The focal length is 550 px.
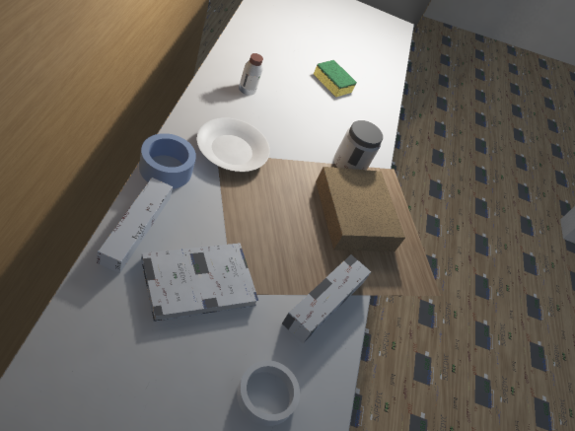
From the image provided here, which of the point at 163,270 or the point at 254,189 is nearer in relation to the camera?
the point at 163,270

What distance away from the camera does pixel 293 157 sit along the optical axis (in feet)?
4.037

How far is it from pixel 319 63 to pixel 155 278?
30.37 inches

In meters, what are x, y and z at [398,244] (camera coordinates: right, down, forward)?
(0.225, 0.058, 1.121)

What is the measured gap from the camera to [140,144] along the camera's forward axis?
174.4cm

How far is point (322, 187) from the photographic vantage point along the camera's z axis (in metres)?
1.166

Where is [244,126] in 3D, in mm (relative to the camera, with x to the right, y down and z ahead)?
(-95, -195, 1218)

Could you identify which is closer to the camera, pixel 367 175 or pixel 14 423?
pixel 14 423

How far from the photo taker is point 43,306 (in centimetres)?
140.2

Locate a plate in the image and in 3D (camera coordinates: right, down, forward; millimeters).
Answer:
[233,144], at (-117, -153, 1193)

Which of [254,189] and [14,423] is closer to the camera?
[14,423]

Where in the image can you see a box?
[325, 299]

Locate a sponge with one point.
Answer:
(334, 78)

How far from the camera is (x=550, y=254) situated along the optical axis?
2.588 metres

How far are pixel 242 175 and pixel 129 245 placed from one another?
1.023 ft

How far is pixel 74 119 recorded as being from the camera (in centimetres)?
112.2

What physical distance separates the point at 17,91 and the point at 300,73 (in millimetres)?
760

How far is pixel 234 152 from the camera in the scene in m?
1.179

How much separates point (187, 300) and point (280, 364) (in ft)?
0.603

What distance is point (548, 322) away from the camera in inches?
91.28
